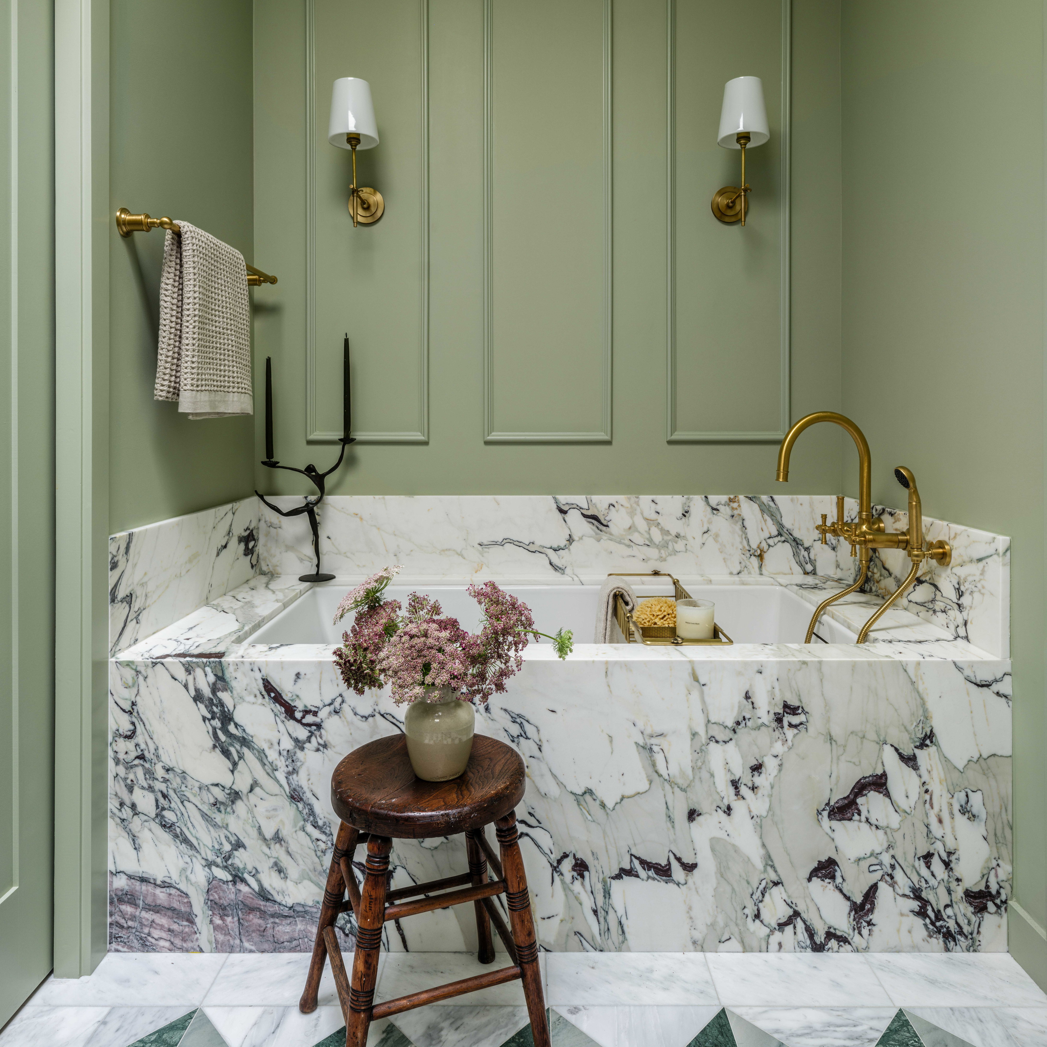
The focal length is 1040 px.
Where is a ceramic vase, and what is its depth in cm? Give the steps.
Location: (439, 734)
Edges: (436, 781), (443, 687)
Apparent span = √((443 − 436)² + (781 − 687)²) = 94 px
Physical span ≈ 16.0 cm
Distance = focal length × physical span ÷ apparent span = 1040 × 16.0 ÷ 94 = 177.0 cm
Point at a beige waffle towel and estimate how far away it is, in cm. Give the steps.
Location: (204, 326)
Edges: (194, 225), (210, 416)
Apparent span = √((210 − 194)² + (416 − 225)²) = 192 px
Physical span ≈ 41.1 cm
Distance = focal length × physical span ÷ apparent span = 1040 × 41.1 ÷ 192 = 222.6 cm
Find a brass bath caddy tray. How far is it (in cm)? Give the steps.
Location: (659, 630)
Edges: (607, 576), (732, 643)
Apparent span = √((732 − 607)² + (643 − 576)²) = 142 px
Physical span ≈ 31.7 cm
Distance = focal length × physical span ÷ apparent span = 1040 × 31.7 ÷ 142 = 232.2 cm
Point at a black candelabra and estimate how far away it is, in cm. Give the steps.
Location: (309, 468)
Edges: (309, 581), (346, 334)
Apparent span = √((346 − 309)² + (581 − 334)²) = 250 px
Physical span ≈ 67.5 cm
Distance = focal length × physical span ÷ apparent span = 1040 × 67.5 ÷ 250 = 280.8 cm
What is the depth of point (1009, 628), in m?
2.013
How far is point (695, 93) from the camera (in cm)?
280.3
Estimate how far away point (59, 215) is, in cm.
195.5
